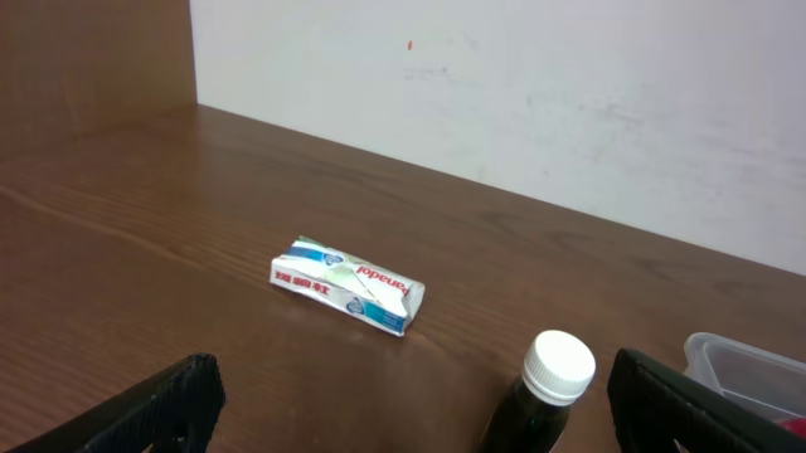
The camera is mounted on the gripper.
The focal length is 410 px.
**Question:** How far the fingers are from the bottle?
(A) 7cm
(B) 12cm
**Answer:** B

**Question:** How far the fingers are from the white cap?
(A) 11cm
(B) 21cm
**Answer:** A

